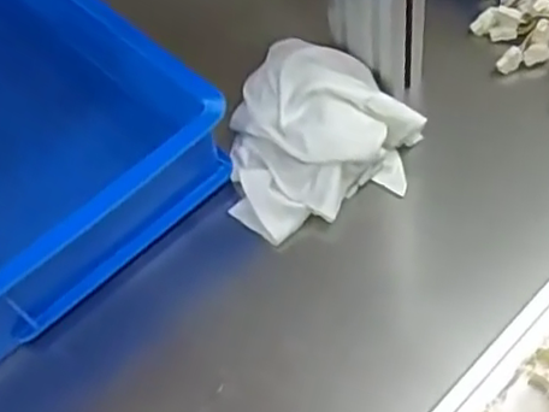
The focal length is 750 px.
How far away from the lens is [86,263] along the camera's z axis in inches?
23.09

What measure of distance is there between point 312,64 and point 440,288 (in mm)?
324

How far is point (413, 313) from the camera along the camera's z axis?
2.872 feet

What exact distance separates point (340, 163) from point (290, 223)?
0.209ft

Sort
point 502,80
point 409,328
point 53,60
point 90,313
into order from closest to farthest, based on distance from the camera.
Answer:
point 90,313 < point 502,80 < point 53,60 < point 409,328

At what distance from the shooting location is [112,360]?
2.078 ft

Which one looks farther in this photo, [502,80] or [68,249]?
[502,80]

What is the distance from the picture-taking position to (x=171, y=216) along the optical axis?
2.068ft

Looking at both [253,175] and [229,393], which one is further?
[253,175]

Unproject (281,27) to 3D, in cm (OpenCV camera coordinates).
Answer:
(0.9, -20.2, 85.9)

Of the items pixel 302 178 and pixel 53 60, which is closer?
pixel 302 178

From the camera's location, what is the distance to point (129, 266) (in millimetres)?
626

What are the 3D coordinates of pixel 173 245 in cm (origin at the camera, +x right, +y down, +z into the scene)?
(-8.3, 3.3, 63.6)

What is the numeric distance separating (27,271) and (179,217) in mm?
142

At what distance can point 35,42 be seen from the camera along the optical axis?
806 millimetres

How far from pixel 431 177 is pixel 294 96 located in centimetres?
24.8

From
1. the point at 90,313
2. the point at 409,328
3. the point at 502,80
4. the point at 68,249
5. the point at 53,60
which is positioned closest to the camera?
the point at 68,249

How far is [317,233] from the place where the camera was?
2.059ft

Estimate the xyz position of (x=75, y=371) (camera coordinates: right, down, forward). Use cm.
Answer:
(-16.0, 13.4, 62.1)

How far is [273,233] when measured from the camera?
24.23 inches

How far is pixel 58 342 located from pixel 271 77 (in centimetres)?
28.0

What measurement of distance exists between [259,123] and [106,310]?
0.20 metres

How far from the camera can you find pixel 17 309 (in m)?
0.55
